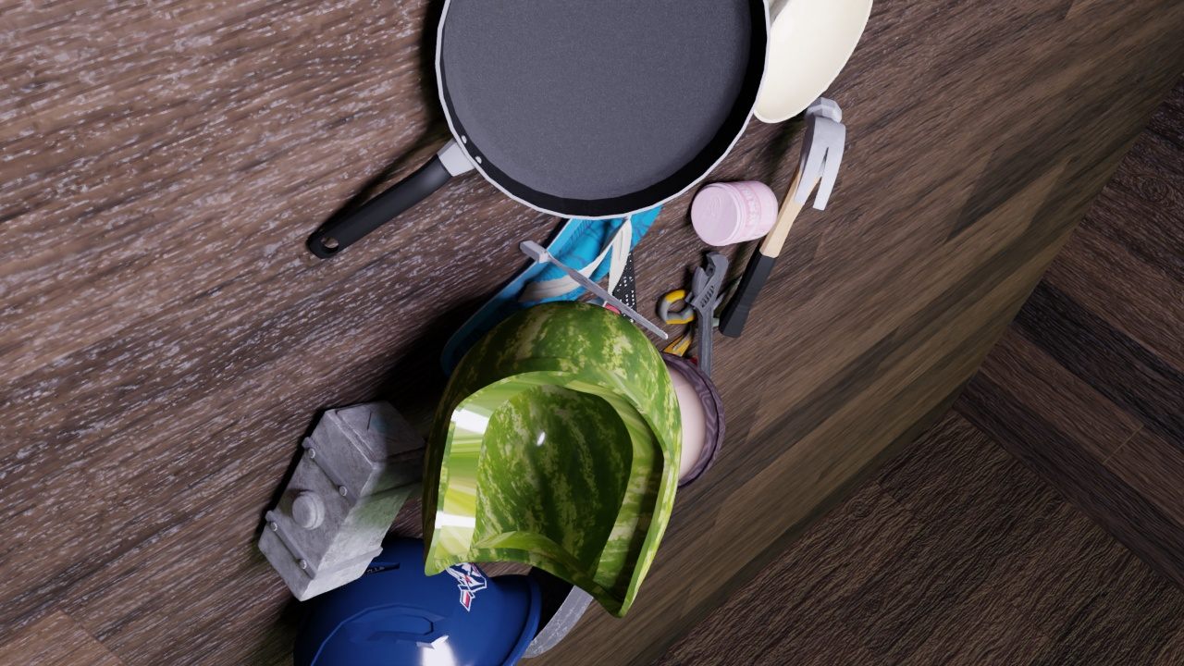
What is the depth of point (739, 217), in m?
0.894
